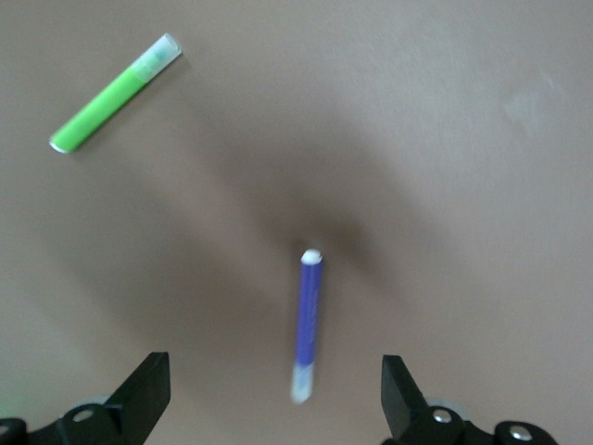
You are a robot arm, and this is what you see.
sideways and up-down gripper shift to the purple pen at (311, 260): right 0.02 meters, then up 0.03 meters
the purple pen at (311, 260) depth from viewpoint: 0.27 meters
